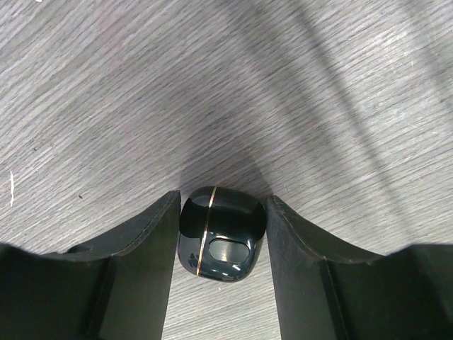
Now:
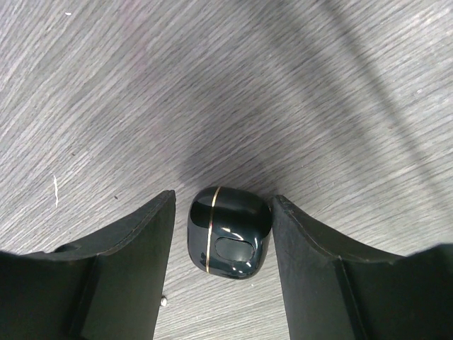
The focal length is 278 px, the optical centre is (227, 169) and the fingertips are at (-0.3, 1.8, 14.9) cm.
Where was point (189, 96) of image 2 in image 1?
[164, 95]
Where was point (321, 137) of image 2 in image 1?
[292, 143]
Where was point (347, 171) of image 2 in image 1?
[314, 175]
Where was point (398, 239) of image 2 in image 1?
[359, 242]
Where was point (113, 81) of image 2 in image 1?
[84, 75]
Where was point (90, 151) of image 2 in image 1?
[54, 147]
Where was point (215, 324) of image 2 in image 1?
[180, 329]
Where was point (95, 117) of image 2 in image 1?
[62, 111]
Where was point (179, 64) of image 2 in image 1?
[155, 62]
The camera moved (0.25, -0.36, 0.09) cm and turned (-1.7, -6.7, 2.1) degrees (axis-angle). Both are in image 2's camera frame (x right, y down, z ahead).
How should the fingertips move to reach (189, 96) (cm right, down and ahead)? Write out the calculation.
Same point in image 1: (164, 95)
Lens distortion: small
With the camera's turn undone = (164, 95) rotated by (1.7, 6.7, -2.1) degrees = (194, 89)
Parallax in y = 89 - 96 = -7 px, too small to triangulate
Depth by eye: about 13.9 cm
Right of the camera = (x - centre x) * depth / focal length = (189 - 227) * 13.9 / 278 = -1.9 cm
Down from the camera = (y - centre y) * depth / focal length = (96 - 169) * 13.9 / 278 = -3.7 cm
Offset = (right, down, depth) - fingertips = (-1.9, -3.7, 13.9) - (-0.3, 1.8, 14.9) = (-1.6, -5.5, -1.0) cm
Between the fingers? no
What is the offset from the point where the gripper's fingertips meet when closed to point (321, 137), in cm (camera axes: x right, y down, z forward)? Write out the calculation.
Same point in image 1: (292, 143)
Lens distortion: small
With the camera's turn undone = (292, 143) rotated by (1.7, 6.7, -2.1) degrees = (326, 131)
Parallax in y = 131 - 137 = -6 px, too small to triangulate
Depth by eye: about 13.2 cm
Right of the camera = (x - centre x) * depth / focal length = (321 - 227) * 13.2 / 278 = 4.5 cm
Down from the camera = (y - centre y) * depth / focal length = (137 - 169) * 13.2 / 278 = -1.5 cm
Offset = (right, down, depth) - fingertips = (4.5, -1.5, 13.2) - (-0.3, 1.8, 14.9) = (4.8, -3.3, -1.7) cm
Between the fingers? no
